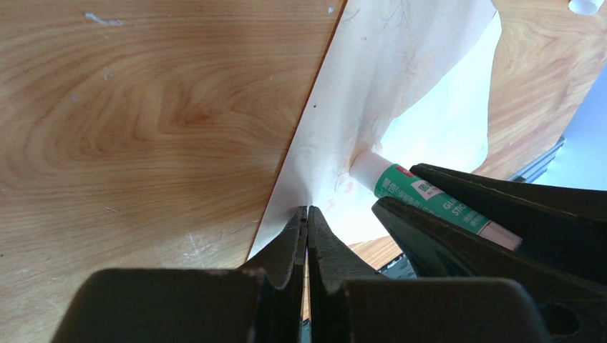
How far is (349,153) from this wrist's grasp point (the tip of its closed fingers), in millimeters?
35

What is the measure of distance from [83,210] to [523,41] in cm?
28.4

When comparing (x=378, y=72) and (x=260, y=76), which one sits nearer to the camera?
(x=260, y=76)

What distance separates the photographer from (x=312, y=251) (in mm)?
92

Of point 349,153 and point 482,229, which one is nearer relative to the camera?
point 482,229

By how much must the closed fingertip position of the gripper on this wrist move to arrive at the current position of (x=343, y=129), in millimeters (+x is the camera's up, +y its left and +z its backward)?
(38, -17, 9)

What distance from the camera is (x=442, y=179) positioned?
136mm

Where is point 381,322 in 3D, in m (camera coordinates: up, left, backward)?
(-0.015, -0.007, -0.030)

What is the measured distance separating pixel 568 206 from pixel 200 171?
0.407 ft

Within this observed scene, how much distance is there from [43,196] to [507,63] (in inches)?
10.85

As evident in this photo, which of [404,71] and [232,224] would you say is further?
[404,71]

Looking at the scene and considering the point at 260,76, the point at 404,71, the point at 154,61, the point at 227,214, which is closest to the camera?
the point at 154,61

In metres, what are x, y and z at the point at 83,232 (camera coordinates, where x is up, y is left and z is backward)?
(-0.017, 0.066, -0.089)

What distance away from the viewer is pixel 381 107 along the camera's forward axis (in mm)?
151

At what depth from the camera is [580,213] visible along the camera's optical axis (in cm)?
9.8

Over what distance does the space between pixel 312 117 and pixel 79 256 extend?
0.091m

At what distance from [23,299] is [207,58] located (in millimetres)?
87

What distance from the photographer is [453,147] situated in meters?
0.237

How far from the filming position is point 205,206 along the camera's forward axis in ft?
0.372

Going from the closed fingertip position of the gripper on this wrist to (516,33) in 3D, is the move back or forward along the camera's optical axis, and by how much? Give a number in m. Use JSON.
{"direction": "forward", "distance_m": 0.062}

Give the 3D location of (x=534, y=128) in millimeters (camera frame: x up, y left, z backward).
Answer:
(58, -285, -388)

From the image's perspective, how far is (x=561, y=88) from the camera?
1.235 ft

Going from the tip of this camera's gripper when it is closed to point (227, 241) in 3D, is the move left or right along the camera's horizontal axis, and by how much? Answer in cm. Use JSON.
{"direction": "left", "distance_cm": 3.3}

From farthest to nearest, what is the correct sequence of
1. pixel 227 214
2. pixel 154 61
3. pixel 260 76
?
pixel 227 214 > pixel 260 76 > pixel 154 61

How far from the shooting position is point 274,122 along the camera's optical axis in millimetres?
115

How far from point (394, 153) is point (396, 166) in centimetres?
3.8

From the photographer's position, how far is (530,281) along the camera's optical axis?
0.088 meters
